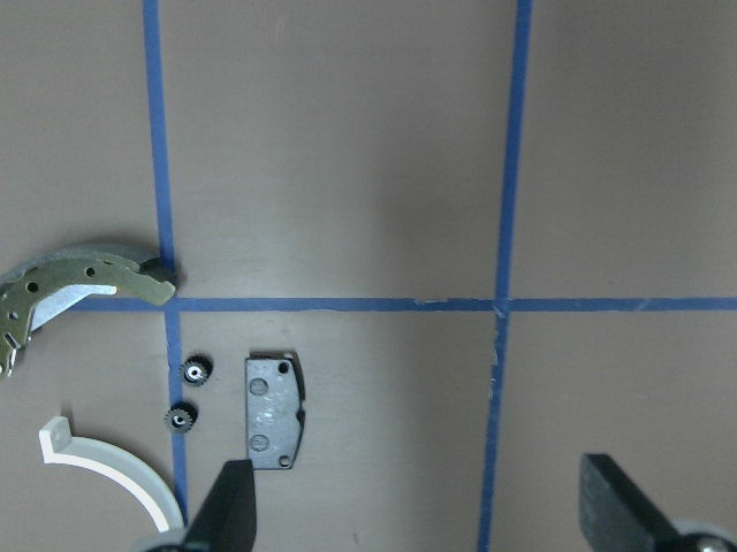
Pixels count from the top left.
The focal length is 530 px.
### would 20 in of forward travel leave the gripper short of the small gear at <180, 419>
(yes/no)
No.

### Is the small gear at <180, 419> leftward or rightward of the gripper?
left

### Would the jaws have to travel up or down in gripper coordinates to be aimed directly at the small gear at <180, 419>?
Down.

